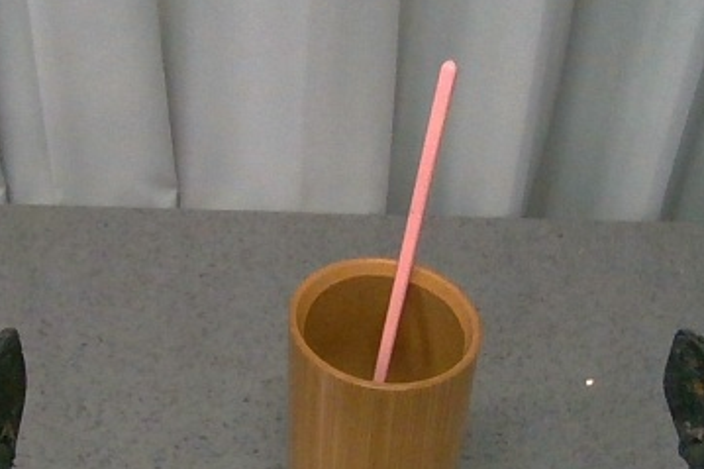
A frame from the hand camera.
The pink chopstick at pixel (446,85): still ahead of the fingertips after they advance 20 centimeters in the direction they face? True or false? True.
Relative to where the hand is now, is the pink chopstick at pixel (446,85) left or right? Right, as far as I can tell.
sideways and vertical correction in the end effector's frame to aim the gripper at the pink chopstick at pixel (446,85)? Move 7.2 centimeters right and 7.1 centimeters down.
